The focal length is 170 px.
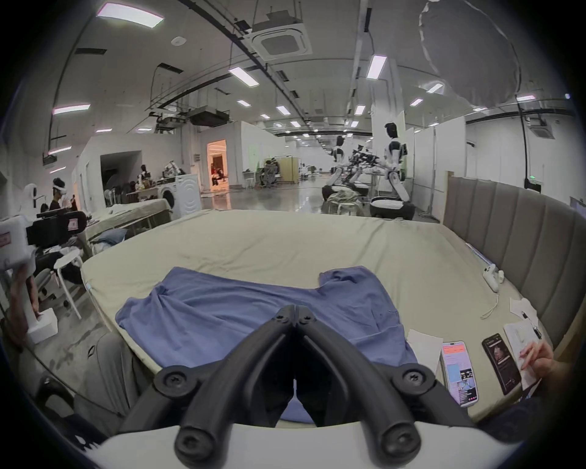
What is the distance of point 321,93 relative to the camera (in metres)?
6.829

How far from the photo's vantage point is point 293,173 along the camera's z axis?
7866 millimetres

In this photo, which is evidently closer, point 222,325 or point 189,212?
point 222,325

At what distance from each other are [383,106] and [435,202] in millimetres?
4300

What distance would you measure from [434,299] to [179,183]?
3.195m

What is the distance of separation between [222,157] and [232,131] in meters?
1.313

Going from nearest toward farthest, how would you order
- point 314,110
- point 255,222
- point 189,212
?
point 255,222 < point 189,212 < point 314,110

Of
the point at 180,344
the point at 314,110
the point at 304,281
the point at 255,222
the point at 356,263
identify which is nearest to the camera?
the point at 180,344

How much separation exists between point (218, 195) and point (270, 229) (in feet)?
20.452

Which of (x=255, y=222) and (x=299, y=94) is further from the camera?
(x=299, y=94)

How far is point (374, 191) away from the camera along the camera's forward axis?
439.2 cm

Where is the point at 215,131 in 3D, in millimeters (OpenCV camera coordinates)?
(-3567, -4780, 6636)

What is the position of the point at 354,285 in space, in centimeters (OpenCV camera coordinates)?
(15.6, 12.9, 41.5)

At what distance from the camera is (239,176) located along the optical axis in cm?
726.8

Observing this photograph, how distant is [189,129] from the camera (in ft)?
19.835

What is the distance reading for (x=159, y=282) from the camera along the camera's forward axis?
42.7 centimetres

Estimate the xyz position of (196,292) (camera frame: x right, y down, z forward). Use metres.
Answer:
(-0.249, 0.150, 0.390)

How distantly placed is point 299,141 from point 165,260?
850.2 centimetres

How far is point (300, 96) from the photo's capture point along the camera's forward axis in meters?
7.045

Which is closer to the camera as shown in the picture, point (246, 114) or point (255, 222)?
point (255, 222)

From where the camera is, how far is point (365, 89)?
502.2 centimetres

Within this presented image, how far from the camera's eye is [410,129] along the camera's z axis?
3.191m

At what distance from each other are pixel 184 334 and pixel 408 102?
33.885ft
